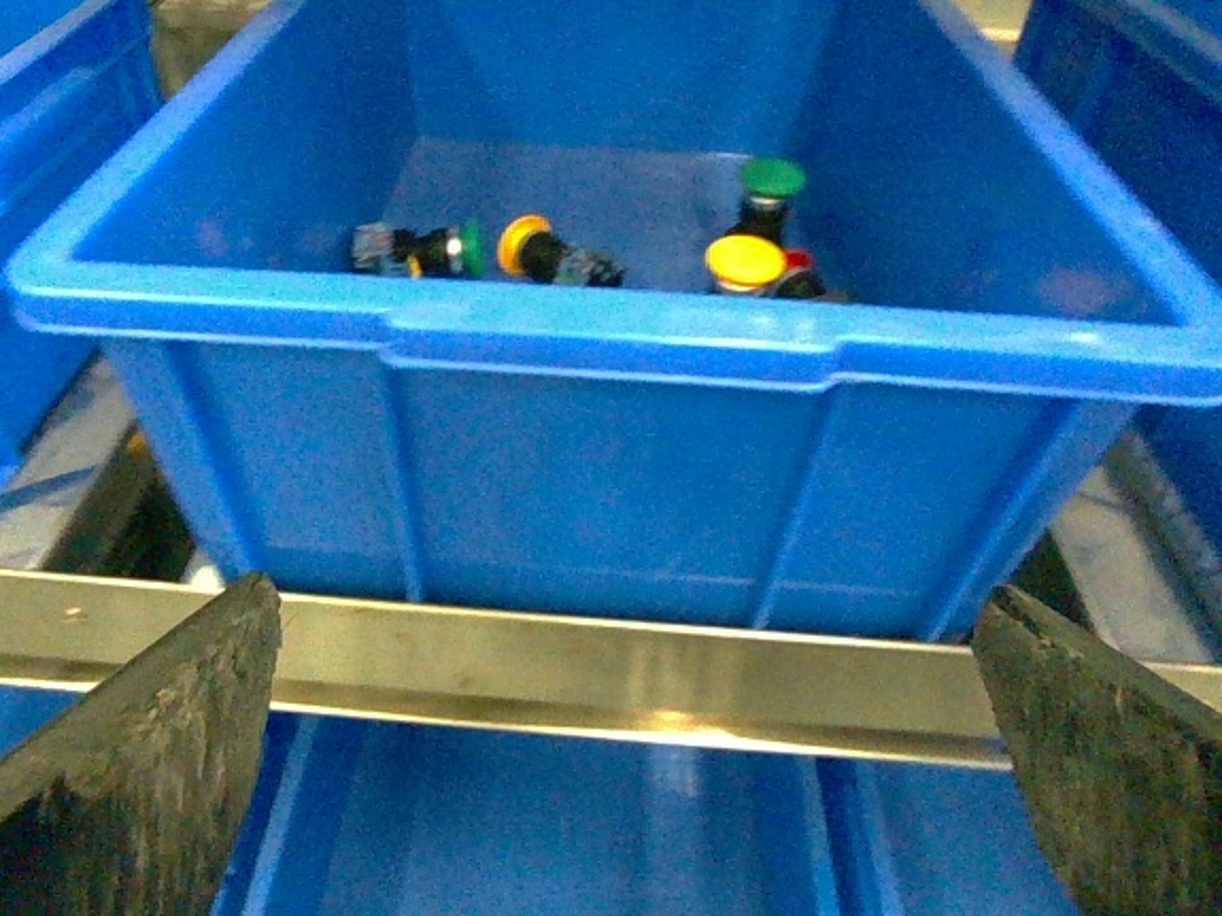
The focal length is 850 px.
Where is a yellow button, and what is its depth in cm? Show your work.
Position in the image: (744, 264)
Edge pixels: (703, 260), (786, 267)
Apparent span = √((786 - 703)² + (267 - 260)²) = 83 px
Real span ≈ 4.8 cm
Depth = focal length × real span / apparent span = 850 × 4.8 / 83 = 49.2 cm
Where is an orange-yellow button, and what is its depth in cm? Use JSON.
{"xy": [521, 234], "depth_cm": 53.7}
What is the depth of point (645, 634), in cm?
29.9
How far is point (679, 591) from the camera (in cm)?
32.0
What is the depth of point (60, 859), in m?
0.06
